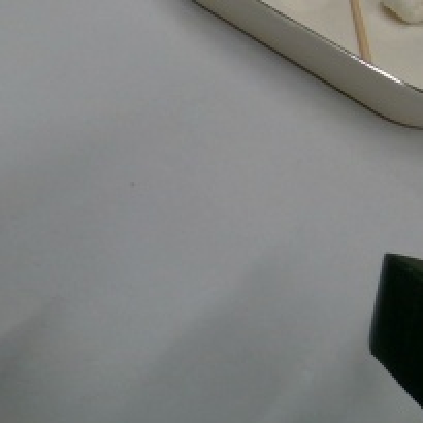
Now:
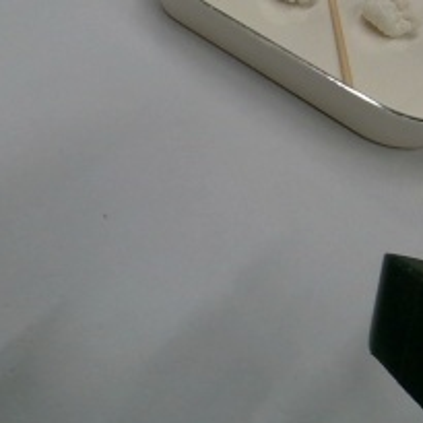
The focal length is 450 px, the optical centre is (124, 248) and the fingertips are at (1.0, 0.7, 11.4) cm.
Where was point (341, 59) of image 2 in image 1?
[361, 43]
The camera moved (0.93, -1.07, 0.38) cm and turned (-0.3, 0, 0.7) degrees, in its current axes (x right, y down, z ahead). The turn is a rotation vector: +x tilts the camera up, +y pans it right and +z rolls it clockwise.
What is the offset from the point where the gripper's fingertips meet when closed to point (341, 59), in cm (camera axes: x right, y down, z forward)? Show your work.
In image 1: (361, 43)
Lens distortion: small
Corrected for the turn = (361, 43) rotated by (0.3, 0, -0.7) degrees = (359, 37)
Disparity in y = 37 - 59 = -22 px
Pixels from centre = 37 - 248 = -211 px
Depth = (focal length · move down - pixels from centre · move ahead) / disparity = (450 · (-1.07) - (-211) · 0.38) / (-22) = (-481.5 - (-80.18)) / (-22) = -401.32 / (-22) = 18.2 cm
Right of the camera = (x - centre x) · depth / focal length = (341 - 124) · 18.2 / 450 = 8.8 cm
Down from the camera = (y - centre y) · depth / focal length = (59 - 248) · 18.2 / 450 = -7.6 cm
From the fingertips = (right, down, depth) - fingertips = (8.8, -7.6, 18.2) - (1.0, 0.7, 11.4) = (7.8, -8.3, 6.8) cm
Between the fingers? no
